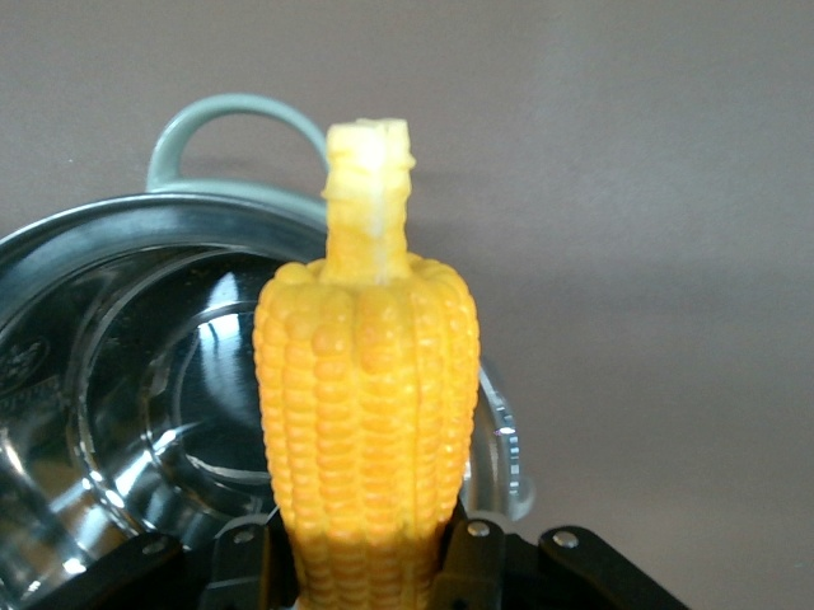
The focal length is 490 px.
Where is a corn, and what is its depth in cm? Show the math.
Pixel: (369, 407)
Edge pixels: (256, 364), (480, 364)
Size in pixels = 480 − 256 = 224 px
Actual size ≈ 4.9 cm
Depth = focal length × actual size ÷ size in pixels = 490 × 4.9 ÷ 224 = 10.7 cm
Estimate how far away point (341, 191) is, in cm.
10.3
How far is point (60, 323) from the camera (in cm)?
20.3
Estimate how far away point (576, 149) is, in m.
0.293
